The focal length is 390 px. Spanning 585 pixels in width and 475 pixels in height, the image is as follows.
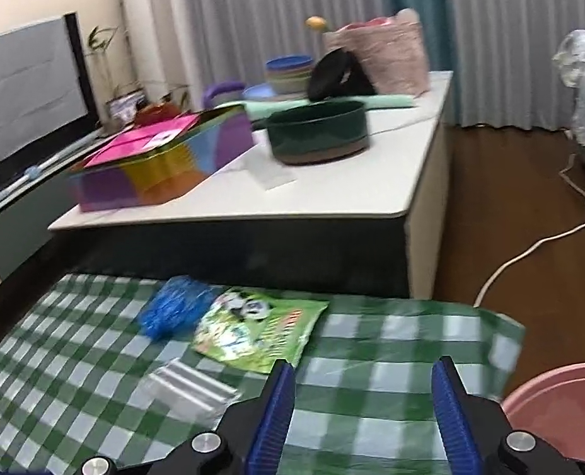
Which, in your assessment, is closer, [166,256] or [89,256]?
[166,256]

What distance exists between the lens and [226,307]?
40.4 cm

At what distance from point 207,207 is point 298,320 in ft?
0.562

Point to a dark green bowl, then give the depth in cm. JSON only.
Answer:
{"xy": [317, 131], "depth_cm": 47.2}

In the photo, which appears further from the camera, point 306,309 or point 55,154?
point 55,154

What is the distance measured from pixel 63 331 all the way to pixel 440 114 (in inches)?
28.92

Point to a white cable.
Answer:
(515, 259)

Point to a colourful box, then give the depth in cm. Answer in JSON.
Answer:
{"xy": [161, 165], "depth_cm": 47.7}

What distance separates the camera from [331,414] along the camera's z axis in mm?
278

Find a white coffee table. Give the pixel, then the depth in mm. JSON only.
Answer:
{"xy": [338, 203], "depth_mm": 370}

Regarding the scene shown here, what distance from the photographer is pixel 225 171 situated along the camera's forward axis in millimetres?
559

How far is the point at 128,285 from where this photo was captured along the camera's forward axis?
531 millimetres

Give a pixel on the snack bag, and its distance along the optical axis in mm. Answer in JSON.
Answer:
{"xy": [259, 329], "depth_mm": 388}

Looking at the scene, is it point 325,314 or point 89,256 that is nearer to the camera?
point 325,314

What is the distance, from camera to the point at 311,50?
207.8cm

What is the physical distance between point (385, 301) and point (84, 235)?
464mm

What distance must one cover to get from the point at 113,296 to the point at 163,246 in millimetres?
133

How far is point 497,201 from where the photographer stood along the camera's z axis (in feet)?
3.830

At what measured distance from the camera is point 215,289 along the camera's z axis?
0.423 m

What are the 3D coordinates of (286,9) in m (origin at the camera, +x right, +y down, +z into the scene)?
(-0.091, -1.337, 1.998)

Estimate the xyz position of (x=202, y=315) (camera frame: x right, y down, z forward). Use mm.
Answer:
(-102, 85, 419)

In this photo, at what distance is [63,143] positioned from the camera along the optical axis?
1.532 m
